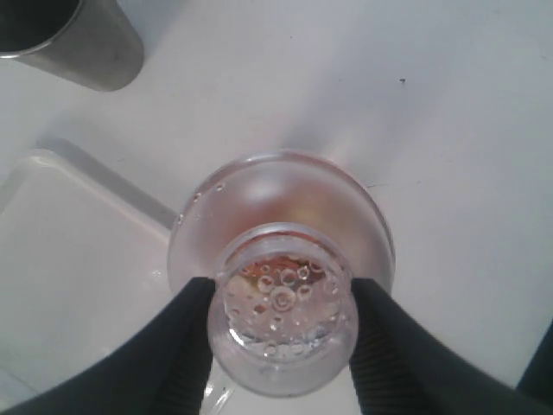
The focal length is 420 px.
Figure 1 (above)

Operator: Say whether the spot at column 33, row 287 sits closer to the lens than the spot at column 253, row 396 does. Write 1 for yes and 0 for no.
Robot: 0
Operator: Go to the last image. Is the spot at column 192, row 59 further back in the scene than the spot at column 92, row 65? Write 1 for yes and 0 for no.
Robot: 1
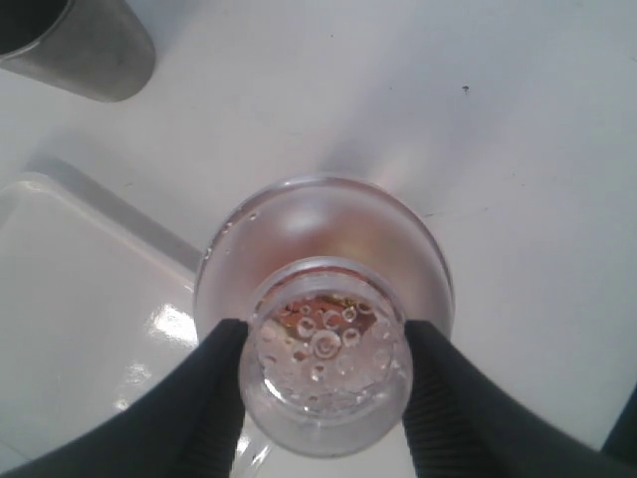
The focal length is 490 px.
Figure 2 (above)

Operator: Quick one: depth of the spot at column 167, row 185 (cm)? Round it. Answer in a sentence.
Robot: The range from the camera to the spot at column 167, row 185 is 33 cm.
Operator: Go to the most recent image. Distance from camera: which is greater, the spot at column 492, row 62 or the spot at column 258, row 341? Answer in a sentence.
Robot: Given the spot at column 492, row 62 and the spot at column 258, row 341, the farther one from the lens is the spot at column 492, row 62.
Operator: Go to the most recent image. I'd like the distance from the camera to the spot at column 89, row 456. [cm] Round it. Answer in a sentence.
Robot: From the lens, the spot at column 89, row 456 is about 6 cm away.
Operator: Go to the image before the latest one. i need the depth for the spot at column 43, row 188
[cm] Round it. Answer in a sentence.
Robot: Along the camera's viewing axis, the spot at column 43, row 188 is 34 cm out.
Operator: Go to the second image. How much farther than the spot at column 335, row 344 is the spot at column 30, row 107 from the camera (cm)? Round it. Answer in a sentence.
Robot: The spot at column 30, row 107 sits deeper in the scene than the spot at column 335, row 344, by 23 cm.
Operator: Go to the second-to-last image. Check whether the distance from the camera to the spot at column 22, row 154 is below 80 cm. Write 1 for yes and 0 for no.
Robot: 1
